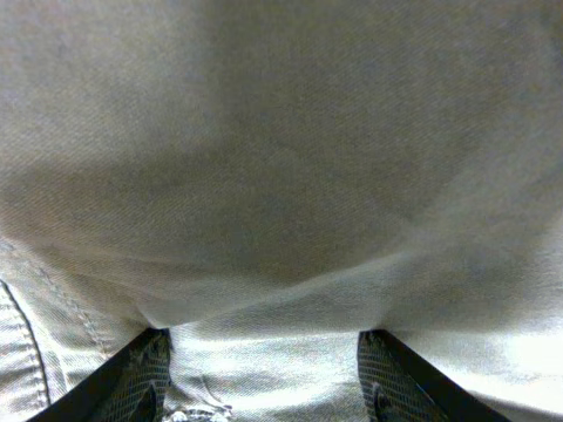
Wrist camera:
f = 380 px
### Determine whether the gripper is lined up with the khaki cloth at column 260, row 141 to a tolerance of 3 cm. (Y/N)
N

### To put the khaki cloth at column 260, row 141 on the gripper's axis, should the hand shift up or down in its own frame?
up

